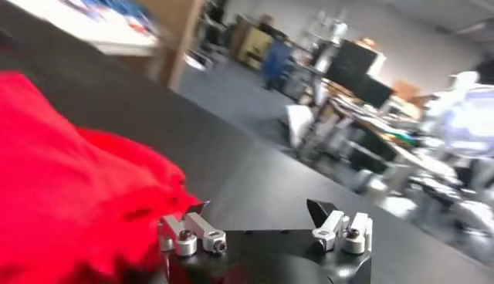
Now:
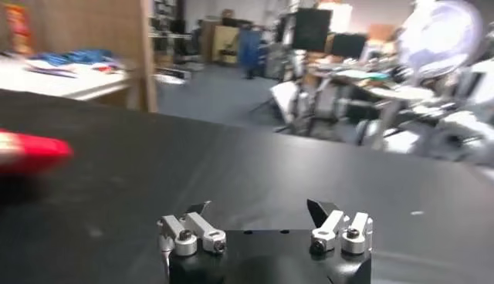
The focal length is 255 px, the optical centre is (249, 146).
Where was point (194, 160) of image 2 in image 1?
[221, 178]
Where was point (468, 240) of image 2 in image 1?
out of view
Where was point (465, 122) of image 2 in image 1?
[481, 215]
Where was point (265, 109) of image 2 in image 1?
[275, 124]
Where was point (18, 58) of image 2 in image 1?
out of view
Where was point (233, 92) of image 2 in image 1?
[248, 97]
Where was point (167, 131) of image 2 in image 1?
[194, 126]
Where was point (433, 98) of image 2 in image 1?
[453, 178]
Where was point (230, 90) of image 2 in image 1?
[245, 93]
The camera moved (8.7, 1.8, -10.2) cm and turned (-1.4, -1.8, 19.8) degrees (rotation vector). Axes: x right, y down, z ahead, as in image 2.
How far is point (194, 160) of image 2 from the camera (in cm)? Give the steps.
Same point in image 1: (221, 178)
Lens distortion: small
With the camera's turn undone = (221, 178) rotated by (1.4, 1.8, -19.8) degrees = (240, 178)
Shift in x = 240 − 194 = 46 px
Pixels from centre = 240 − 249 = -9 px
Depth = (focal length × move right − pixels from centre × move ahead) ÷ shift = (255 × 8.7 − (-9) × (-10.2)) ÷ 46 = (2218.5 − 91.8) ÷ 46 = 2126.7 ÷ 46 = 46.2 cm
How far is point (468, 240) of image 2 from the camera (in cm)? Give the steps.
Same point in image 1: out of view, so can't triangulate
Estimated depth ≈ 34.7 cm
